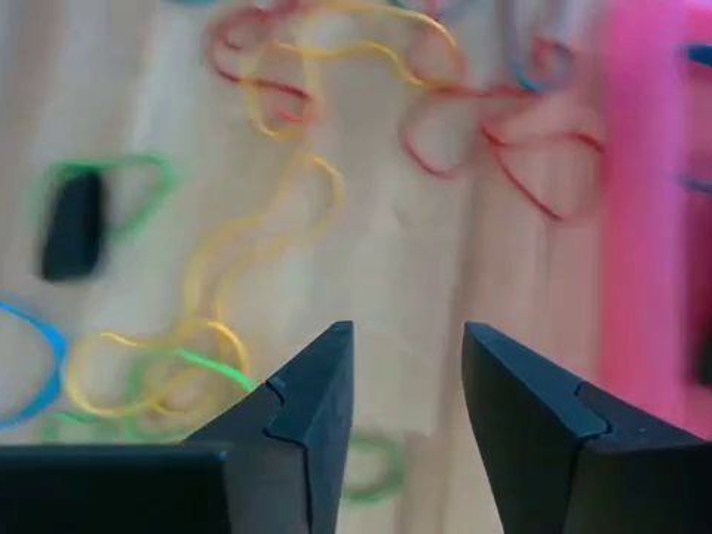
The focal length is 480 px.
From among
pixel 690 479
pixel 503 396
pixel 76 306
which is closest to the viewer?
pixel 690 479

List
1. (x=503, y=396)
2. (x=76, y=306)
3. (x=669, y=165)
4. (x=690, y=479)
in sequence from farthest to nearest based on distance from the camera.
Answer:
(x=669, y=165) > (x=76, y=306) > (x=503, y=396) > (x=690, y=479)

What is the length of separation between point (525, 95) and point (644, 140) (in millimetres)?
71

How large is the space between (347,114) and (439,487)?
196 mm

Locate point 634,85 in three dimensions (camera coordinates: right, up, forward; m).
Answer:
(0.156, 0.102, 0.264)

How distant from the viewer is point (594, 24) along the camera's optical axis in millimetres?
267

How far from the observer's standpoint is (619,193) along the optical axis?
0.842 ft

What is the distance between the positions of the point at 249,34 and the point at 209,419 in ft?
0.652

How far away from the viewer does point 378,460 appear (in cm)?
23.8

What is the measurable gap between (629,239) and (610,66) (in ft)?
0.325

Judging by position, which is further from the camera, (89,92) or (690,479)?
(89,92)

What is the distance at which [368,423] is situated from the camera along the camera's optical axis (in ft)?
0.786

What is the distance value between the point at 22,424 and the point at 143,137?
0.151 metres

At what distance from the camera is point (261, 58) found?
0.256 m

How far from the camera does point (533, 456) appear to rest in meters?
0.072

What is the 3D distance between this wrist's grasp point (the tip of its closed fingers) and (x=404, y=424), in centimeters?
14.5

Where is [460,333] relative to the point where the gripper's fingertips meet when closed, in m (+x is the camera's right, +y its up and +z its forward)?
(0.039, -0.016, 0.137)

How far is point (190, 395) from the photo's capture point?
0.237 meters

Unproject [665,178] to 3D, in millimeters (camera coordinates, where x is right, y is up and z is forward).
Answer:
(171, 49, 259)

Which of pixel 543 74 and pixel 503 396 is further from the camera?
pixel 543 74

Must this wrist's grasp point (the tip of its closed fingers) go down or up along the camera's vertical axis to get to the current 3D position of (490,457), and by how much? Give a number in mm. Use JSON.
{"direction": "down", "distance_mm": 17}

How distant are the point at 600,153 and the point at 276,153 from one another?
17.5 centimetres

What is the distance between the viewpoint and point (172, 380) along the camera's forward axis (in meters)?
0.237

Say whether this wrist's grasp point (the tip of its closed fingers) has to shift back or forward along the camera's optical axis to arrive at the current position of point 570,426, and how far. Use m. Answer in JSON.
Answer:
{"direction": "back", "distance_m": 0.046}

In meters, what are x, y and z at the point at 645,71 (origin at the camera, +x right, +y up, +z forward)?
(0.164, 0.110, 0.265)

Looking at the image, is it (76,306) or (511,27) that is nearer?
(76,306)

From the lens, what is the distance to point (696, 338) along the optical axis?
0.249 m
